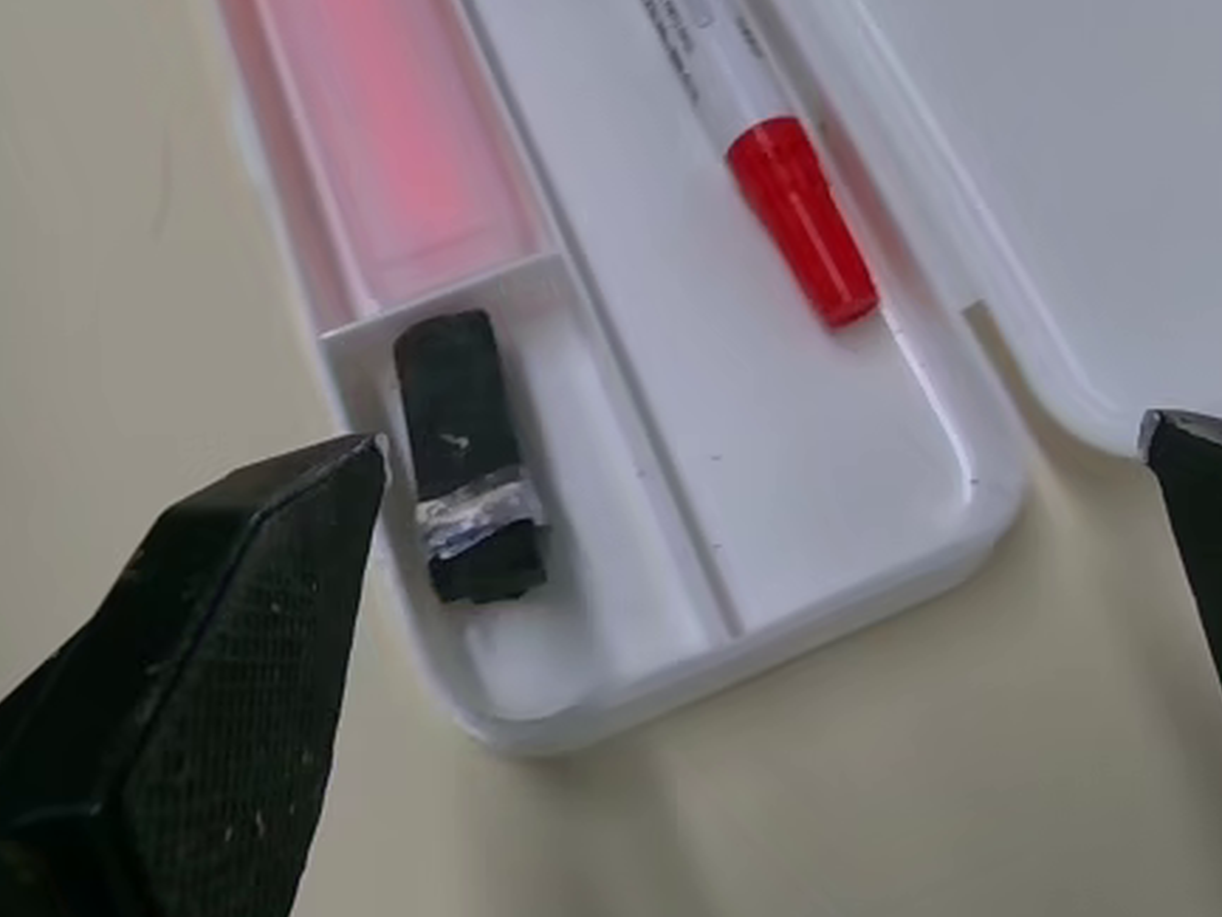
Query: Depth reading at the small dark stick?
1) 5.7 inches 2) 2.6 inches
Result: 1)
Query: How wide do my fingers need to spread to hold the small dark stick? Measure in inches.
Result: 0.6 inches.
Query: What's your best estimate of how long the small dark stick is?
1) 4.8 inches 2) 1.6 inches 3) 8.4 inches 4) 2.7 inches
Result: 2)
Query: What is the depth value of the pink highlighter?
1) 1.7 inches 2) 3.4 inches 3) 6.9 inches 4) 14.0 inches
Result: 3)
